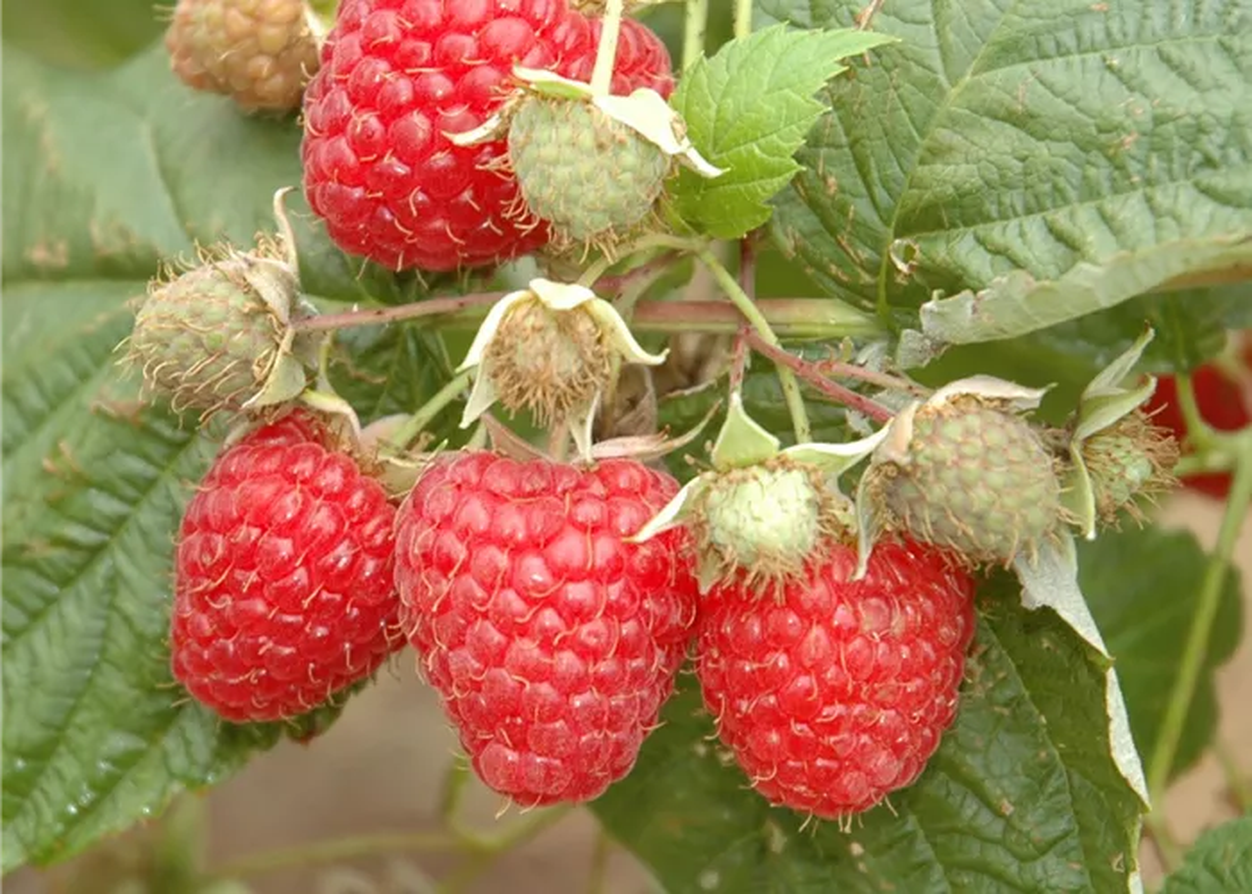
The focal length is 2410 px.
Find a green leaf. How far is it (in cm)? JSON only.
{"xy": [1158, 628], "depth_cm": 25.5}
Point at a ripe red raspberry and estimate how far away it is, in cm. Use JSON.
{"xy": [546, 614], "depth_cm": 16.3}
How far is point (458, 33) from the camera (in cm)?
16.8
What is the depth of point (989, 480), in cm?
15.8
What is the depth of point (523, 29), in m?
0.167
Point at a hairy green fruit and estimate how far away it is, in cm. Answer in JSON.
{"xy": [970, 481], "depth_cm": 15.8}
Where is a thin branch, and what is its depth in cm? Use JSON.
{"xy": [820, 379], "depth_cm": 16.7}
